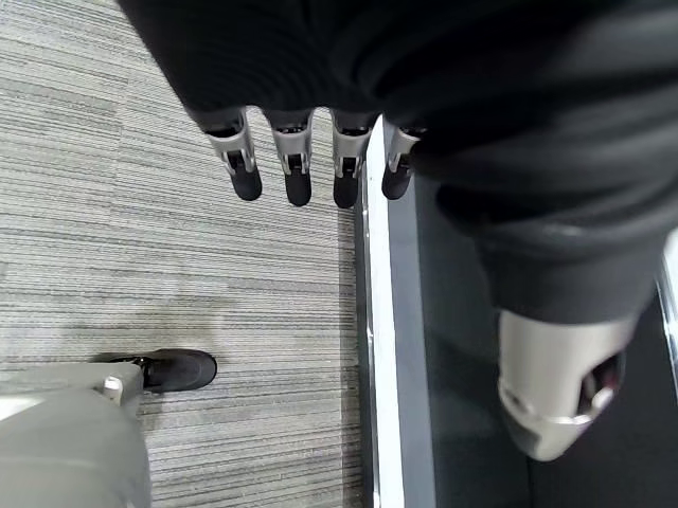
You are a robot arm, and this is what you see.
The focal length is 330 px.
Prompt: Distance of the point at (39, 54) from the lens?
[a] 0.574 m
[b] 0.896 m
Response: [a]

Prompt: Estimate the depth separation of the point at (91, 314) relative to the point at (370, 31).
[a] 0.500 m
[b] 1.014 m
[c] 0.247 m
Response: [a]

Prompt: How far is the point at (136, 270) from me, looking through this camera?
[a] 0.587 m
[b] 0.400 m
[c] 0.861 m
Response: [a]

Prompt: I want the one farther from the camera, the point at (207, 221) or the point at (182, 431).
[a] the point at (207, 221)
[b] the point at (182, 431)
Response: [a]

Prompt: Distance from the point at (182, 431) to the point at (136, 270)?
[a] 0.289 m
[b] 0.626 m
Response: [a]

